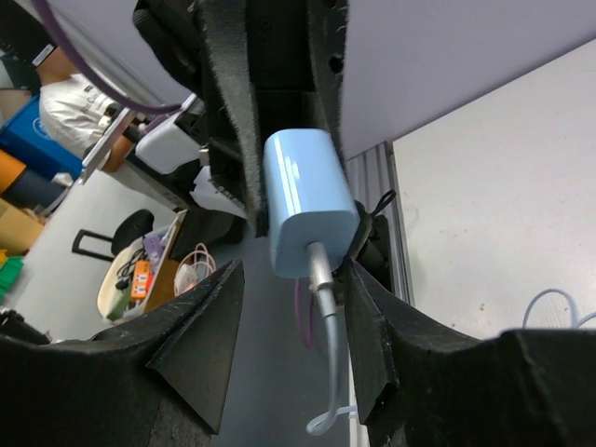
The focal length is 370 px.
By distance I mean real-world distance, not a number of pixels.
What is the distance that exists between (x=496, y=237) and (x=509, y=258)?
1.44 inches

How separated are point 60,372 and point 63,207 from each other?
8.325 ft

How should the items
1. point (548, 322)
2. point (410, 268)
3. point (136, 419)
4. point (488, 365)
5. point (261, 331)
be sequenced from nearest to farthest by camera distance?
point (488, 365)
point (136, 419)
point (548, 322)
point (410, 268)
point (261, 331)

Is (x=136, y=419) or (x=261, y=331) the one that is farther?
(x=261, y=331)

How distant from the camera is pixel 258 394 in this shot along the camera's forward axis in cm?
57.6

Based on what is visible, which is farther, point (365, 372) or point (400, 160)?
point (400, 160)

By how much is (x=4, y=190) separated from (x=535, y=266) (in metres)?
2.522

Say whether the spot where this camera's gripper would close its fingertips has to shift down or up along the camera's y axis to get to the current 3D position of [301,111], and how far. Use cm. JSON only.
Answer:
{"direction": "up", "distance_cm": 7.1}

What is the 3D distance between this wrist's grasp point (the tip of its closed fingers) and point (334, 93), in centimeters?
8.7

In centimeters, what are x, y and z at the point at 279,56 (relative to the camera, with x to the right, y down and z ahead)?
(-1.2, -7.8, 17.2)

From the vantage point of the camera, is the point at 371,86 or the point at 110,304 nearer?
the point at 371,86

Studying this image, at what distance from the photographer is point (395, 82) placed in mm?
657

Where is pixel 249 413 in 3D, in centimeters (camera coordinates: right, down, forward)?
(-8.7, 29.9, 56.5)

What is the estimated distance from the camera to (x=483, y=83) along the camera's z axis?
64.5 cm

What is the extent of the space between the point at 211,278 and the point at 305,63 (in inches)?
4.48

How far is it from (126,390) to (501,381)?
52mm

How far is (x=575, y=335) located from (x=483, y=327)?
1.468 feet

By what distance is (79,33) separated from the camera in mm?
601

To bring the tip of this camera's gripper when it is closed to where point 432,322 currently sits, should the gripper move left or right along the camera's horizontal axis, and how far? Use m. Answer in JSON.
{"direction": "right", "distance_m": 0.035}

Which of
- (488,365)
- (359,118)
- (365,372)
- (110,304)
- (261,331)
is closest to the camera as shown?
(488,365)

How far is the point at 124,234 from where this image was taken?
1.661 m

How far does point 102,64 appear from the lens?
63.9cm

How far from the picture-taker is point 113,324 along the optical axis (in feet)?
3.918

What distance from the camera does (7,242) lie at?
1.889 meters

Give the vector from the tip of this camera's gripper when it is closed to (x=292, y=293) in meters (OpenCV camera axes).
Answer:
(-0.017, 0.112, 0.513)

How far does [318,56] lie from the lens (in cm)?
17.1

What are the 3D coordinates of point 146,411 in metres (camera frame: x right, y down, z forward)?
(-0.028, 0.033, 0.063)
